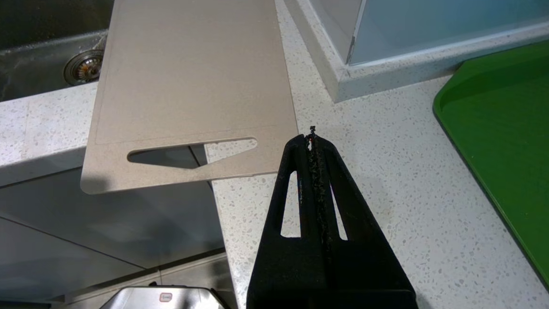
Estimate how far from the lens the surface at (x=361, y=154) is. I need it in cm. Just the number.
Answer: 34.6
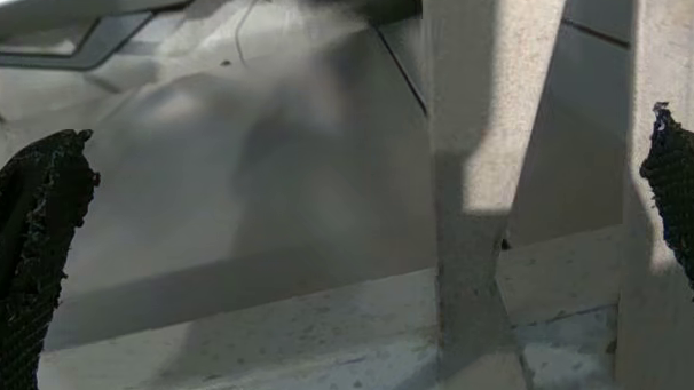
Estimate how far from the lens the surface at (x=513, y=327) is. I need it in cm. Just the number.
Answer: 19.4
